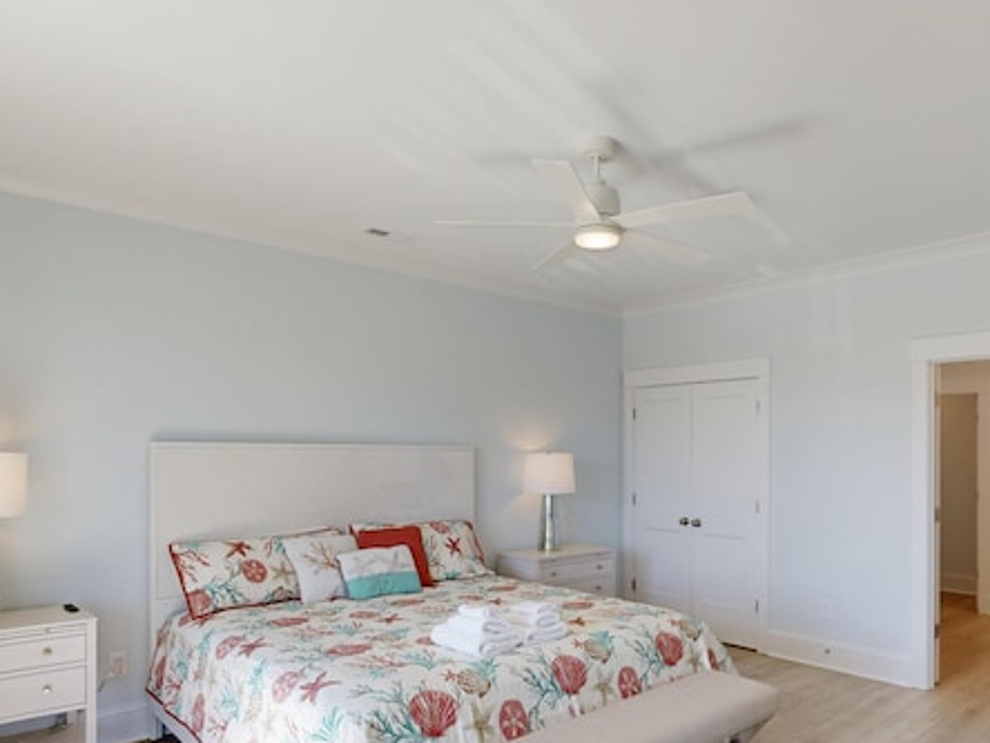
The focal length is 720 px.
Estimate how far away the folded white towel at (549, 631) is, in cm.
286.7
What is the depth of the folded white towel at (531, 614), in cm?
300.1
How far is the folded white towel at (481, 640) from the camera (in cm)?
268.0
